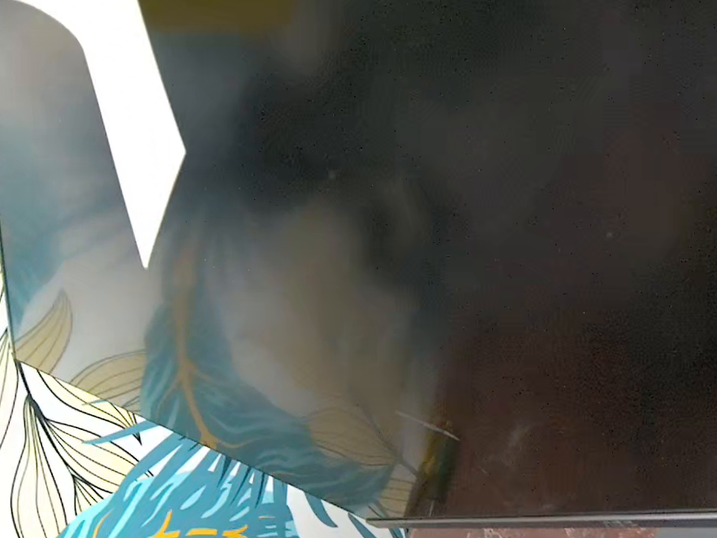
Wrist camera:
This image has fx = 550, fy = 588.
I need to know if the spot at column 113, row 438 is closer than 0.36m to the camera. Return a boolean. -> False
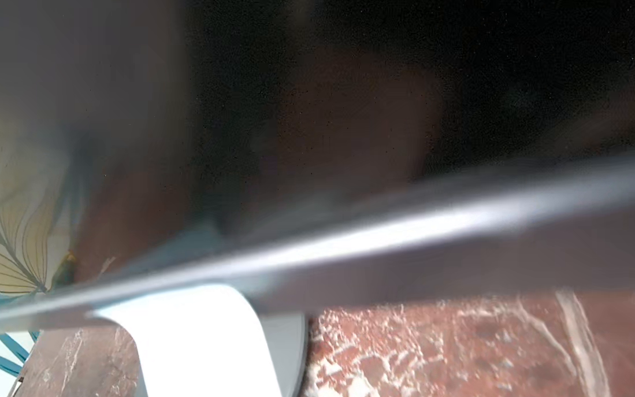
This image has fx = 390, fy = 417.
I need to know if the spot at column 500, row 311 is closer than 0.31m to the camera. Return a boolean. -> True
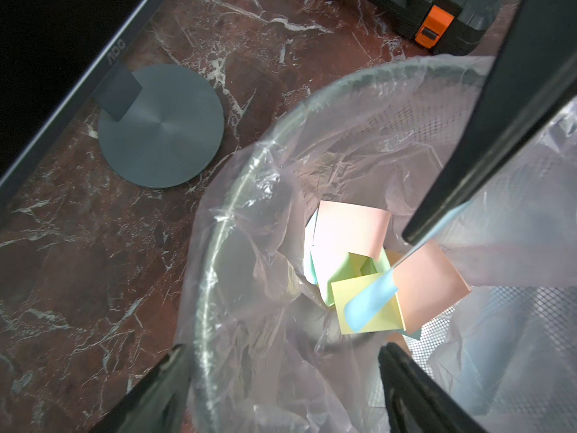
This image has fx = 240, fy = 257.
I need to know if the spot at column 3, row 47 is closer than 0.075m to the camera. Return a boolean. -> False
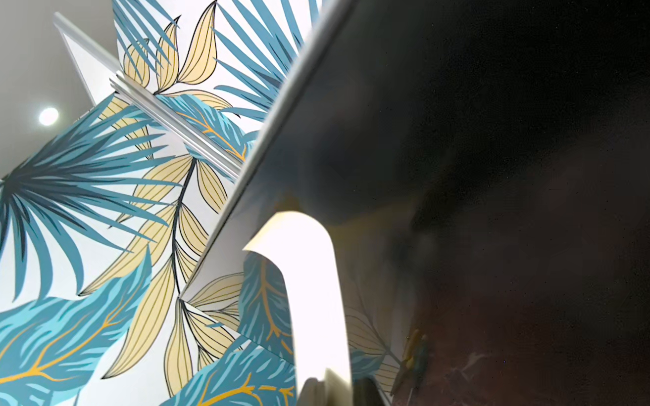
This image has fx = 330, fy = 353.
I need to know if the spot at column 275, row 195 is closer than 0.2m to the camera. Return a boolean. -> True
